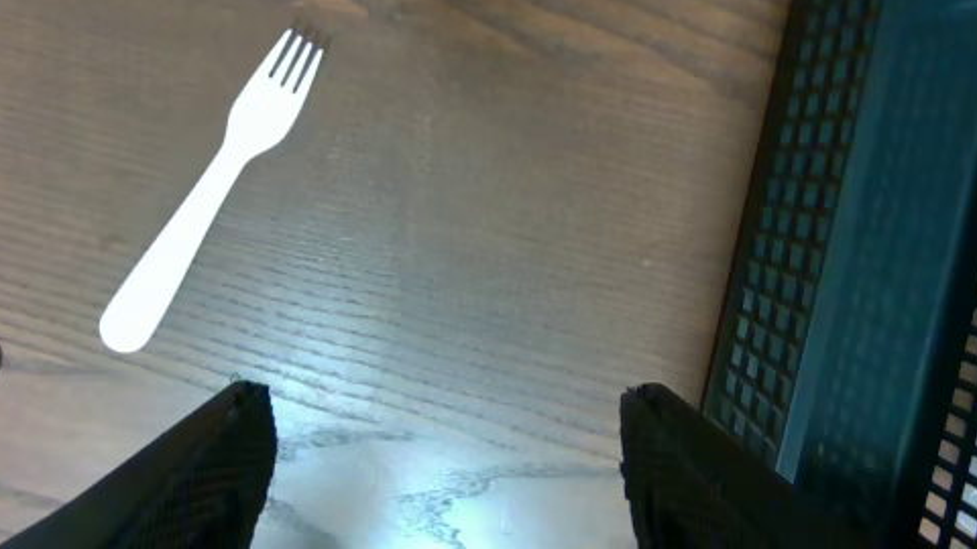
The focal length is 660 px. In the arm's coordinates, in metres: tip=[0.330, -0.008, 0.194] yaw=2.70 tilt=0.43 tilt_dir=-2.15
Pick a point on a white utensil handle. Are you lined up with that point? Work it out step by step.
White utensil handle: at (141, 301)
Going straight down, the gripper lands at: (408, 245)
Gap right in the picture ≈ -0.119 m
Gap up in the picture ≈ -0.025 m
Picture right, in the arm's axes = (cos(yaw), sin(yaw)) = (cos(2.70), sin(2.70)) = (-0.904, 0.427)
Picture up, in the arm's axes = (-sin(yaw), cos(yaw)) = (-0.427, -0.904)
Move = gap right · picture right + gap up · picture up = -0.119 · (-0.904, 0.427) + (-0.025) · (-0.427, -0.904) = (0.118, -0.028) m
Goal = tip + move = (0.330, -0.008) + (0.118, -0.028) = (0.448, -0.036) m
Length of the move = √(0.118² + (-0.028)²) = 0.121 m
Lined up (within 0.02 m)? 0.121 ≥ 0.02, so no
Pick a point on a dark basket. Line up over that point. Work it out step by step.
Dark basket: at (896, 385)
Going straight down, the gripper lands at: (408, 245)
Gap right in the picture ≈ 0.230 m
Gap up in the picture ≈ -0.066 m
Picture right, in the arm's axes = (cos(yaw), sin(yaw)) = (cos(2.70), sin(2.70)) = (-0.904, 0.427)
Picture up, in the arm's axes = (-sin(yaw), cos(yaw)) = (-0.427, -0.904)
Move = gap right · picture right + gap up · picture up = 0.230 · (-0.904, 0.427) + (-0.066) · (-0.427, -0.904) = (-0.180, 0.158) m
Goal = tip + move = (0.330, -0.008) + (-0.180, 0.158) = (0.150, 0.150) m
Length of the move = √((-0.180)² + 0.158²) = 0.240 m
Lined up already (within 0.02 m)? 0.240 ≥ 0.02, so no
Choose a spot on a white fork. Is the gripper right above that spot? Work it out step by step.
White fork: at (267, 104)
Going straight down, the gripper lands at: (408, 245)
Gap right in the picture ≈ -0.062 m
Gap up in the picture ≈ 0.063 m
Picture right, in the arm's axes = (cos(yaw), sin(yaw)) = (cos(2.70), sin(2.70)) = (-0.904, 0.427)
Picture up, in the arm's axes = (-sin(yaw), cos(yaw)) = (-0.427, -0.904)
Move = gap right · picture right + gap up · picture up = -0.062 · (-0.904, 0.427) + 0.063 · (-0.427, -0.904) = (0.029, -0.083) m
Goal = tip + move = (0.330, -0.008) + (0.029, -0.083) = (0.359, -0.091) m
Length of the move = √(0.029² + (-0.083)²) = 0.088 m
Lined up (within 0.02 m)? 0.088 ≥ 0.02, so no
